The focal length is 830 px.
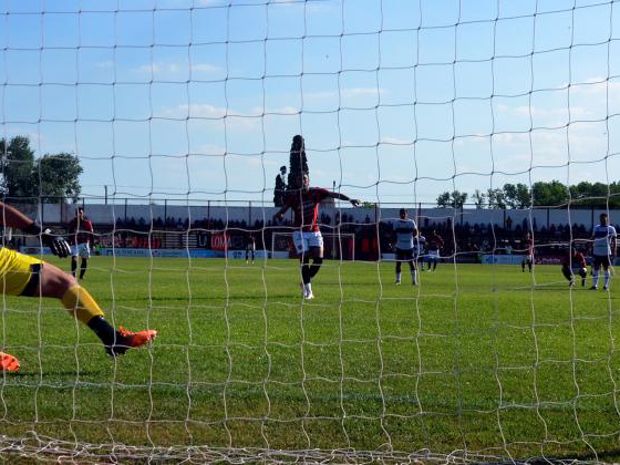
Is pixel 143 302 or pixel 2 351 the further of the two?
pixel 143 302

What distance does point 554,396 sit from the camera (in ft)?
19.4

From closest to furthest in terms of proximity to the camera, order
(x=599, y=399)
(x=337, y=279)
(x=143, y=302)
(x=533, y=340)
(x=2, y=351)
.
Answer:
(x=599, y=399) < (x=2, y=351) < (x=533, y=340) < (x=143, y=302) < (x=337, y=279)

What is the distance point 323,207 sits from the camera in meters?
19.0

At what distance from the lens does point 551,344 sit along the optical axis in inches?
336

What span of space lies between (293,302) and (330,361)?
632 centimetres

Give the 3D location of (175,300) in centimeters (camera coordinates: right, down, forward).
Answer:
(-227, 115, 1414)

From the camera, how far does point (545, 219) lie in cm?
3223

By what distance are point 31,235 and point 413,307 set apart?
24.9 feet

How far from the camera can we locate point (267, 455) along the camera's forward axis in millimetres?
4671

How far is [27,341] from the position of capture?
8.43 meters

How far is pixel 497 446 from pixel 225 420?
5.57ft

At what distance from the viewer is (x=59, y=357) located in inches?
295

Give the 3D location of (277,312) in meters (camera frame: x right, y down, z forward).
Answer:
(-0.45, 1.11, 11.57)

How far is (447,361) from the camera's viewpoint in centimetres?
734

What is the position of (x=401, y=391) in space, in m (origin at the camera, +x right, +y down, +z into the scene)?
(0.67, 1.17, 6.10)

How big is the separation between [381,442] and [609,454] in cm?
129

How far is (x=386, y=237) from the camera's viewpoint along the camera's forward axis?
30841 millimetres

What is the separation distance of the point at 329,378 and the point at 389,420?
4.27 ft

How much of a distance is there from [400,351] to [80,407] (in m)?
3.29

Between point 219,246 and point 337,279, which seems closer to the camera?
point 337,279

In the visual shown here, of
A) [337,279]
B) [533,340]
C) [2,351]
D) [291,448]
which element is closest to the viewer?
[291,448]

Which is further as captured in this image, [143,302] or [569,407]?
[143,302]
